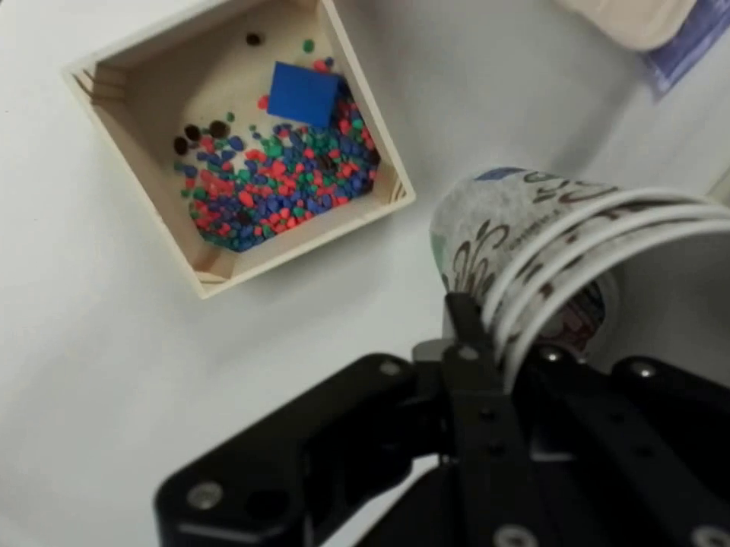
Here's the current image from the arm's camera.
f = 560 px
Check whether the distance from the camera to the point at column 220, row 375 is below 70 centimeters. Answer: yes
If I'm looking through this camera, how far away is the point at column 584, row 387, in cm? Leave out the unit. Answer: 10.9
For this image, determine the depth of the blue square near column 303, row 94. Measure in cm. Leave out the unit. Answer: 32.2
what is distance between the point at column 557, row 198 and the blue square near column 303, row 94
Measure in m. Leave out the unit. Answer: 0.199
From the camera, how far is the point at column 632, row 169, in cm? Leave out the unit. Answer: 38.7
